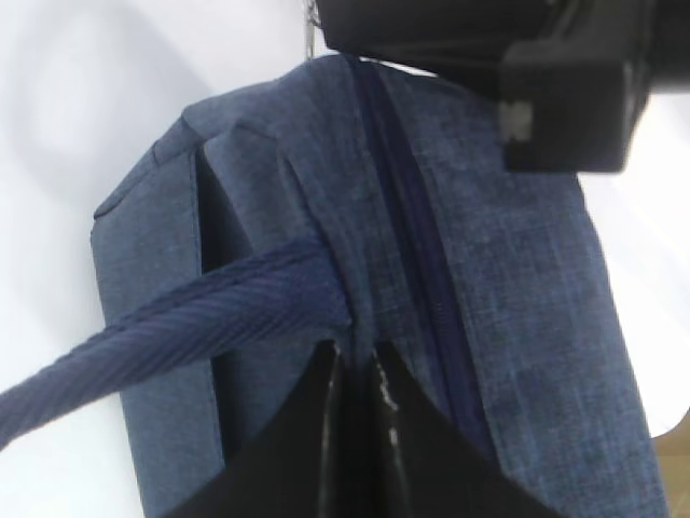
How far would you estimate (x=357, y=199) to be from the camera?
0.121 m

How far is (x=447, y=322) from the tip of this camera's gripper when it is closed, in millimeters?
25

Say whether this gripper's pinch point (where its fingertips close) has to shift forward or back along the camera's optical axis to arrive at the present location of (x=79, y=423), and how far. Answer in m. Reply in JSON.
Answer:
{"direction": "forward", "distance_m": 0.140}

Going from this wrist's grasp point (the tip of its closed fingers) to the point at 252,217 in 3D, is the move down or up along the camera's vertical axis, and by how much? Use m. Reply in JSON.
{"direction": "up", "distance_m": 0.037}

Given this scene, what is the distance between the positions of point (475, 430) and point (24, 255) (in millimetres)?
232

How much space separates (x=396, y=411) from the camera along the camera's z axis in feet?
0.288

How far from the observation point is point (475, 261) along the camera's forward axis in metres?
0.126

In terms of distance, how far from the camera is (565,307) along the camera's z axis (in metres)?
0.132

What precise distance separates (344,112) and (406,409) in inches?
2.77

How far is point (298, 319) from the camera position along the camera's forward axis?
0.114 m

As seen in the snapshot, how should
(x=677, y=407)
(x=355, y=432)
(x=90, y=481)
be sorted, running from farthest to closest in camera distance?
1. (x=677, y=407)
2. (x=90, y=481)
3. (x=355, y=432)

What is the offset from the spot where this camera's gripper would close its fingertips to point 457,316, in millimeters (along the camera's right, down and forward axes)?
(24, -14, 2)

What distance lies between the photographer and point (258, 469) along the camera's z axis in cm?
7.0

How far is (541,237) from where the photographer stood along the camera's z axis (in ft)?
0.434

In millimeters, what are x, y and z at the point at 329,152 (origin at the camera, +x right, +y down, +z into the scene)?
(-4, -20, 122)

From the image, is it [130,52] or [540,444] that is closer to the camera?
[540,444]

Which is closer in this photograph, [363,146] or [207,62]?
[363,146]

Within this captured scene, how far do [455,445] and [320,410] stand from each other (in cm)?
2.2

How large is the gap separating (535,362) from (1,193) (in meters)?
0.251

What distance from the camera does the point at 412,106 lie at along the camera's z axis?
0.424 feet

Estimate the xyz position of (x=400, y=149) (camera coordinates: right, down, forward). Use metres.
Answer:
(0.013, -0.022, 0.126)

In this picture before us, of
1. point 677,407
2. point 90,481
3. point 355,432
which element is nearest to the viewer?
point 355,432

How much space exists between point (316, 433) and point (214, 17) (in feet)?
0.913

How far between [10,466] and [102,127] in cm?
16.8

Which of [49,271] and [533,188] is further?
[49,271]

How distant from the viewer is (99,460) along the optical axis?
0.262 meters

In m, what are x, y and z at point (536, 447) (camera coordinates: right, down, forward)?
(0.045, 0.048, 0.125)
